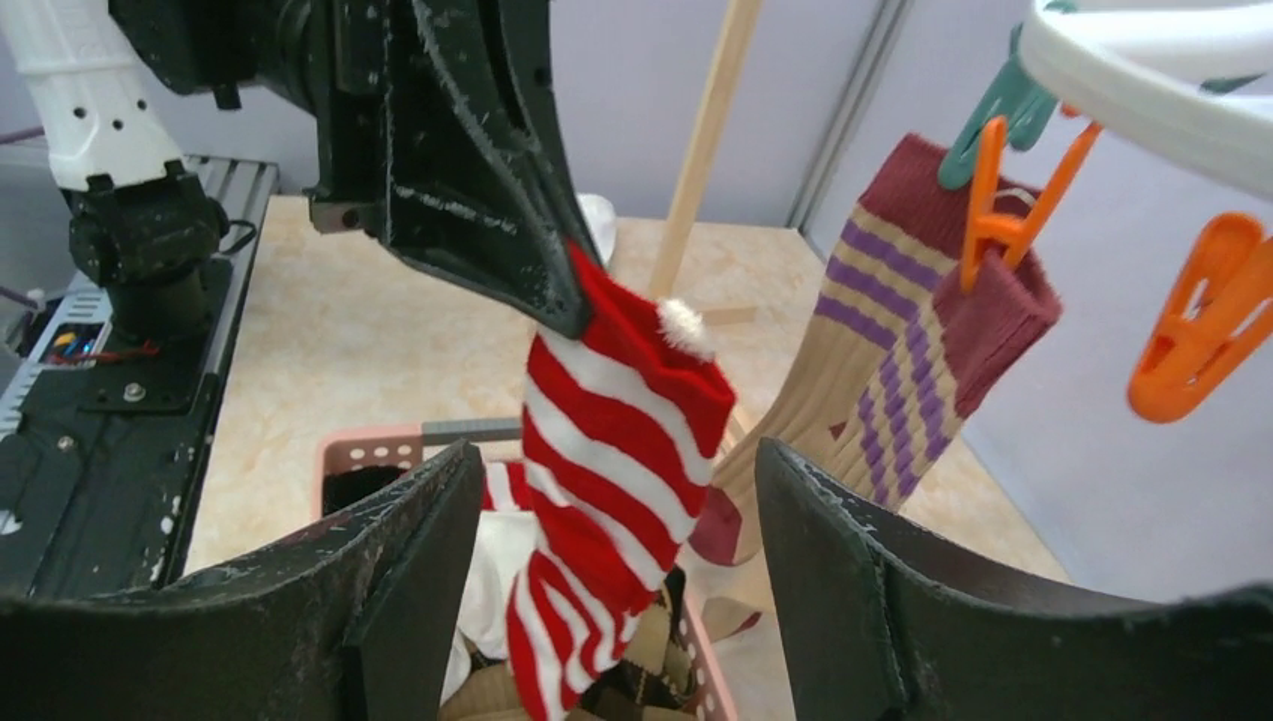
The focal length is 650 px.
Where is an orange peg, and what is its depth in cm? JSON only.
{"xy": [1213, 329], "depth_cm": 16.3}
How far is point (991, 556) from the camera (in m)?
0.587
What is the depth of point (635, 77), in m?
0.810
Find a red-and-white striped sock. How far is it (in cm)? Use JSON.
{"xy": [629, 394], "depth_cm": 18.6}
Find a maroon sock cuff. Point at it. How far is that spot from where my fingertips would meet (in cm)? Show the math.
Where the fingertips would meet: pixel (619, 455), depth ≈ 14.9 cm
Maroon sock cuff: pixel (996, 316), depth ≈ 20.4 cm
Ahead = object depth − fingertip depth = 20.4 − 14.9 = 5.5 cm
Right of the fingertips ≈ 11.7 cm
Down from the fingertips ≈ -3.6 cm
Total distance = √(ahead² + right² + down²) = √(5.5² + 11.7² + (-3.6)²) = 13.4 cm
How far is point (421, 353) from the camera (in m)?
0.603
